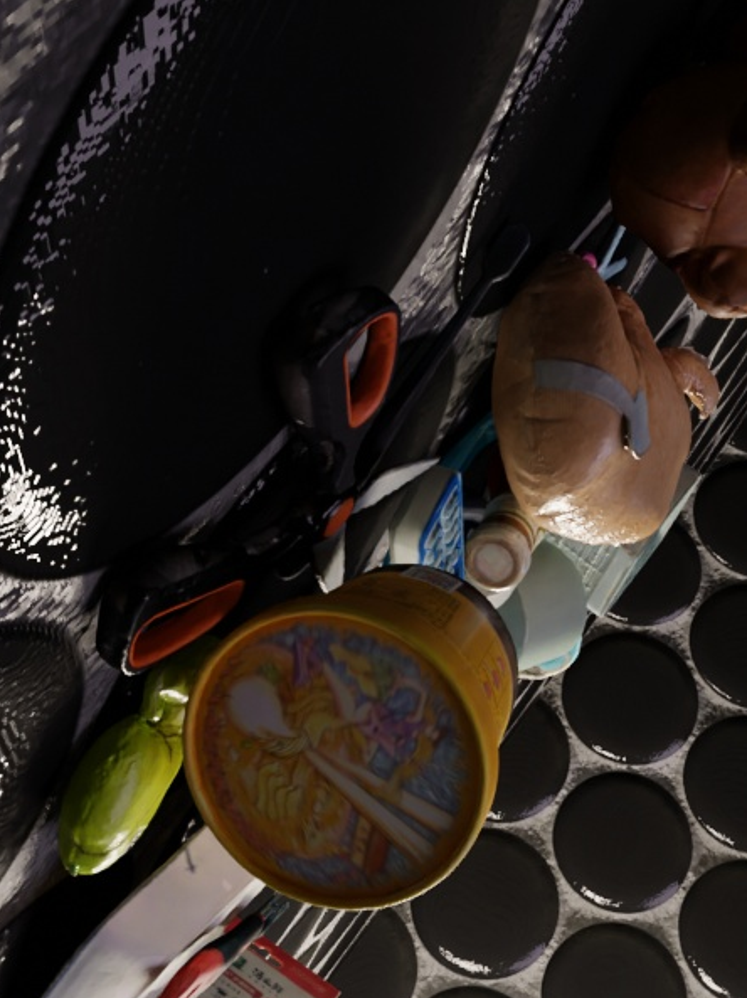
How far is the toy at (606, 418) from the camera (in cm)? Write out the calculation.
Edge pixels: (577, 256), (579, 543)
Physical size ≈ 15.1 cm
Size in pixels = √((579 - 577)² + (543 - 256)²) = 287 px
Focal length ≈ 1540 px
Distance from the camera = focal length · physical size / size in pixels = 1540 · 15.1 / 287 = 81.0 cm
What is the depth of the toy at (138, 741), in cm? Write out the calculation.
Edge pixels: (202, 638), (72, 876)
Physical size ≈ 10.6 cm
Size in pixels = √((202 - 72)² + (876 - 638)²) = 271 px
Distance from the camera = focal length · physical size / size in pixels = 1540 · 10.6 / 271 = 60.2 cm
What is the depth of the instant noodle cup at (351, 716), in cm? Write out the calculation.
Edge pixels: (366, 572), (366, 910)
Physical size ≈ 13.4 cm
Size in pixels = 910 - 572 = 338 px
Distance from the camera = focal length · physical size / size in pixels = 1540 · 13.4 / 338 = 61.1 cm
